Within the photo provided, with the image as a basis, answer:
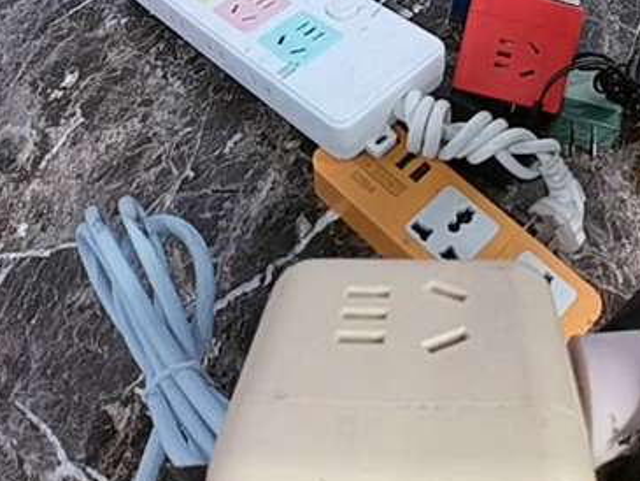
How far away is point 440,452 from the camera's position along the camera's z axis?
0.077 metres

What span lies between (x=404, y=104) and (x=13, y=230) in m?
0.236

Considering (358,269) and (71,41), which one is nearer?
(358,269)

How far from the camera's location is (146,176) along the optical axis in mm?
338

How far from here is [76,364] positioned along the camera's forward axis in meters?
0.295

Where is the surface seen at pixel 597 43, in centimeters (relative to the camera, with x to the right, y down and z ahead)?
(18.8, -13.4, 36.5)

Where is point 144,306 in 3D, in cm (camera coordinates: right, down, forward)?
(-6.2, 2.4, 20.8)

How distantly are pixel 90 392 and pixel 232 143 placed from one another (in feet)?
0.523

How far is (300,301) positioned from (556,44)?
9.45 inches

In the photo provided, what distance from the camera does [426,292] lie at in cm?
10.8

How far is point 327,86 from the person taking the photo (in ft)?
0.931

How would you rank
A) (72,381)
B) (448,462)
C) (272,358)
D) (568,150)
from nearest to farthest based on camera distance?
(448,462) → (272,358) → (72,381) → (568,150)

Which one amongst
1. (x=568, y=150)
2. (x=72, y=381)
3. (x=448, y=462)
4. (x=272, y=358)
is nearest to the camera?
(x=448, y=462)

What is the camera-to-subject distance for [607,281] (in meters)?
0.299

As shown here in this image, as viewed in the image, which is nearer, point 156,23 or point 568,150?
point 568,150

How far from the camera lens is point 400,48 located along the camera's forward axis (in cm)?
29.1

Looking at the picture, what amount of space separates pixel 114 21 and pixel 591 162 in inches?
13.01

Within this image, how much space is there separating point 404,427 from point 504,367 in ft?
0.063

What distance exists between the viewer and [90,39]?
38.3 centimetres

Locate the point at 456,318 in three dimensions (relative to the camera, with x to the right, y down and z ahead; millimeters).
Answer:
(23, 13, 101)

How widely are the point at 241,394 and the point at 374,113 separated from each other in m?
0.210

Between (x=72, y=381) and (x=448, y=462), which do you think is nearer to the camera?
(x=448, y=462)

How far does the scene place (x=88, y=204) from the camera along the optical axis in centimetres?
33.2
